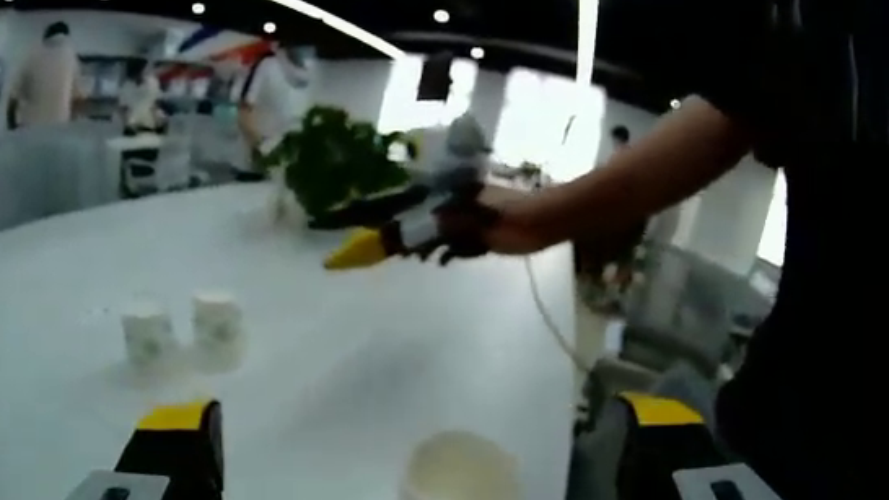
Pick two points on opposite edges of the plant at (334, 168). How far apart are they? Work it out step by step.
True span ≈ 23.6 cm
Edges: (300, 203), (375, 128)
Apparent span = √((375 - 300)² + (203 - 128)²) = 106 px
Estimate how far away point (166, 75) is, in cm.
344.7
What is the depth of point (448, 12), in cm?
375.7
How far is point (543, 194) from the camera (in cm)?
29.7
